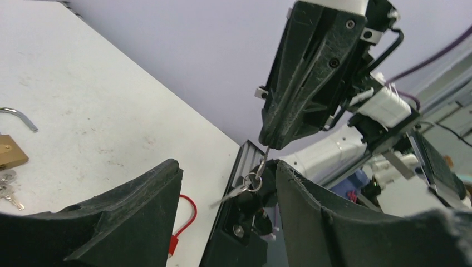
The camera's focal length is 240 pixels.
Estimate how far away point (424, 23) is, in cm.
66.8
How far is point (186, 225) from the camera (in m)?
0.458
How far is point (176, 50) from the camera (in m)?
0.767
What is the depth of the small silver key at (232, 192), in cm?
56.7
